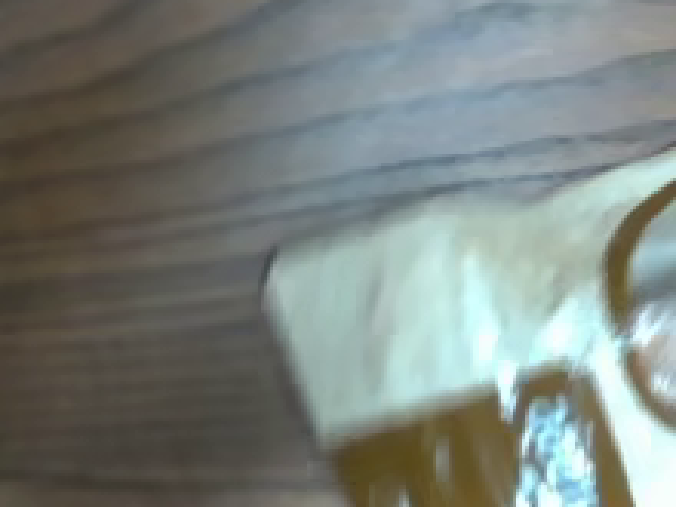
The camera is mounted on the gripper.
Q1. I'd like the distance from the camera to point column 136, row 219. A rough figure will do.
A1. 25 cm.

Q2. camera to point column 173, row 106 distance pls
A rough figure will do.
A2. 25 cm.

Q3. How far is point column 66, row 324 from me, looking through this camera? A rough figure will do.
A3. 25 cm.

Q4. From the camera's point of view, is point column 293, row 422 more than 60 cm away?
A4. No.

